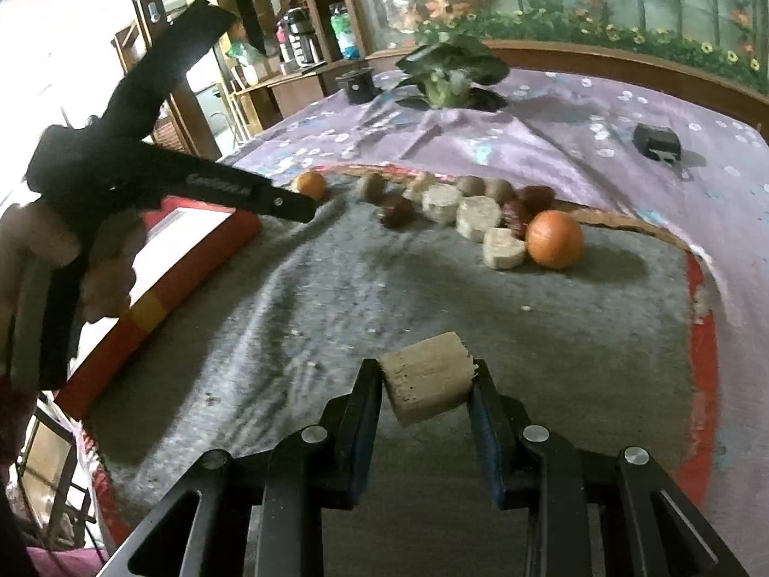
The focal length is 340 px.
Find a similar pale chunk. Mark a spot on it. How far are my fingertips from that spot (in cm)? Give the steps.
Where the fingertips would meet: pixel (420, 377), depth ≈ 12.9 cm
Similar pale chunk: pixel (429, 386), depth ≈ 10.2 cm
Ahead = object depth − fingertip depth = 10.2 − 12.9 = -2.7 cm
Right of the fingertips ≈ 0.2 cm
Down from the fingertips ≈ -0.5 cm
Distance = √(ahead² + right² + down²) = √((-2.7)² + 0.2² + (-0.5)²) = 2.8 cm
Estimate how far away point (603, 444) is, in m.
0.12
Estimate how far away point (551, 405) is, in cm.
14.0
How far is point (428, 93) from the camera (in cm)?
42.1
